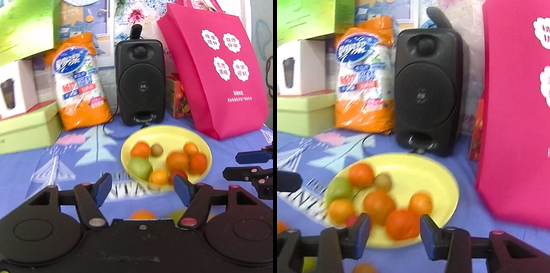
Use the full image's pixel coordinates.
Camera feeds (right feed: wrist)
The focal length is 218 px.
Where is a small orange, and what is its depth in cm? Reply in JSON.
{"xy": [420, 203], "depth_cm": 27.1}
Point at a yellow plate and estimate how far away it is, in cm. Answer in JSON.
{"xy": [445, 180], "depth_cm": 33.7}
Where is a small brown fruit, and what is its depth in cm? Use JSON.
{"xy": [383, 181], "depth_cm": 34.1}
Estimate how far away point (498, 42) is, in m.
0.265
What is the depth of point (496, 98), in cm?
27.3
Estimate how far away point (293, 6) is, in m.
0.469
